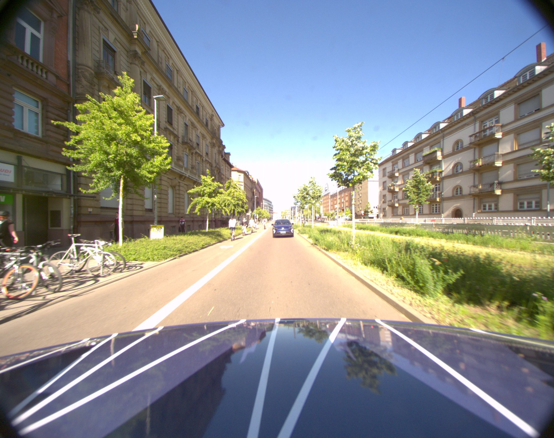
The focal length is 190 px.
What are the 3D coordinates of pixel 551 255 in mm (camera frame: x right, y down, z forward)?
(11136, 1412, 7931)

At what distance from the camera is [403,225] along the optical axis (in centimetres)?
2151

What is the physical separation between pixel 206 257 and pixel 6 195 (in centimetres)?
814

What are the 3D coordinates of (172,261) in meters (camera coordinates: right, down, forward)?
(-4.31, 1.65, 7.92)

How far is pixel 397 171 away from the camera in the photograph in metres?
41.8

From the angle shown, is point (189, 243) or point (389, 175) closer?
point (189, 243)

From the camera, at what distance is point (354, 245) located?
24.6 ft

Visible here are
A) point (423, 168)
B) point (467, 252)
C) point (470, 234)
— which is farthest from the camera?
point (423, 168)

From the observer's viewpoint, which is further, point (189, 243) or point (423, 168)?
point (423, 168)

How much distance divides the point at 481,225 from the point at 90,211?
2708 cm

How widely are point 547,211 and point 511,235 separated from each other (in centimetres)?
1264

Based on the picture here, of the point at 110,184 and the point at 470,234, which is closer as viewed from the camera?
the point at 110,184

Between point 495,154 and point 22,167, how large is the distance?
127ft

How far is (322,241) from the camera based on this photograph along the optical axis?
9982 mm

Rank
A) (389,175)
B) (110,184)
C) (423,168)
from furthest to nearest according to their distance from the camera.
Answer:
(389,175)
(423,168)
(110,184)

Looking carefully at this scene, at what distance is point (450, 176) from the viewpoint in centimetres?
2831

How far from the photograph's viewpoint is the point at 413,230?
1655cm

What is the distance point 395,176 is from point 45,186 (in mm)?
48725

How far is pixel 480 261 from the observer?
24.9 ft

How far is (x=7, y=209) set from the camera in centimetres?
801

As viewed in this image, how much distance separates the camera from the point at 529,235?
1069 cm

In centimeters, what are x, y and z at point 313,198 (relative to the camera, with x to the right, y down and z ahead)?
(340, -218, 1855)

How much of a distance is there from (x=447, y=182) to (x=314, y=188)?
24.1m
